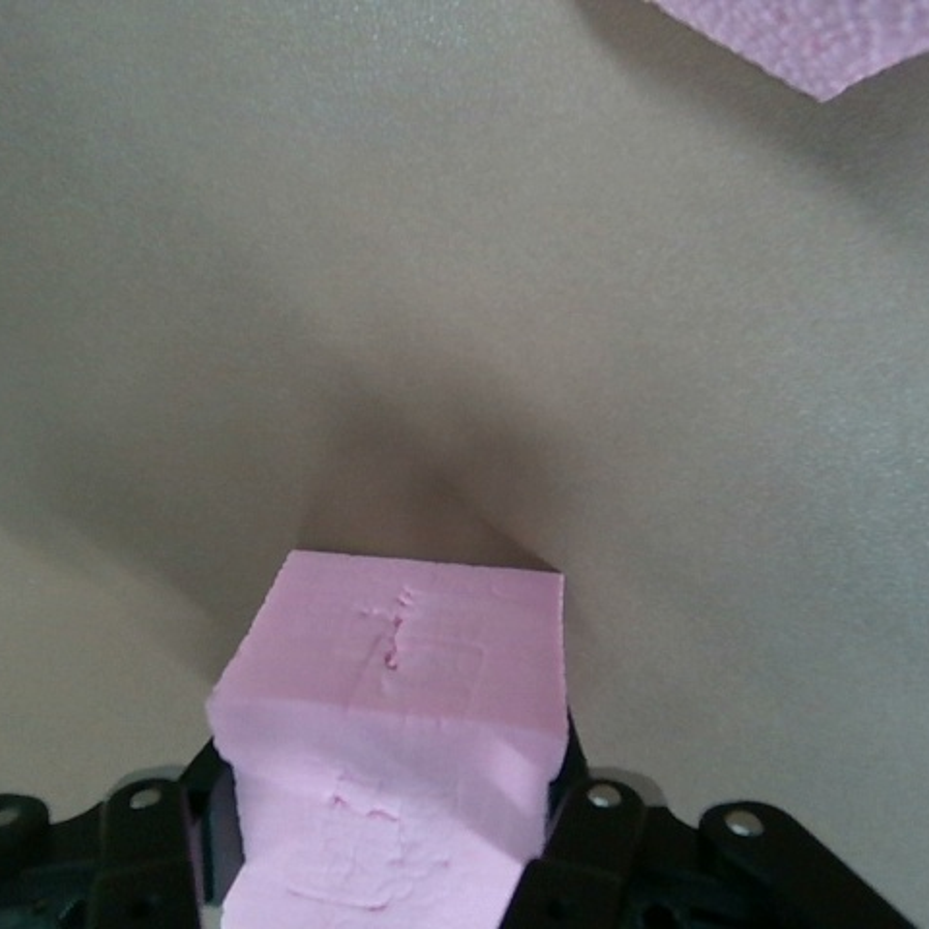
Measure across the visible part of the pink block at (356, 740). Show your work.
Real span ≈ 5.9 cm
Opposite edges: (215, 740), (566, 740)
Span in pixels = 566 - 215 = 351 px
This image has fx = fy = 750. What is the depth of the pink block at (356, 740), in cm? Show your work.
Depth = focal length * real span / span in pixels = 750 * 5.9 / 351 = 12.6 cm
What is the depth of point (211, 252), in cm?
15.9
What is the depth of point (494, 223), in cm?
14.9
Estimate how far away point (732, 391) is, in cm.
15.4
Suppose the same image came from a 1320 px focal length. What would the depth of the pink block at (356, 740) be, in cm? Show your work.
Depth = focal length * real span / span in pixels = 1320 * 5.9 / 351 = 22.2 cm
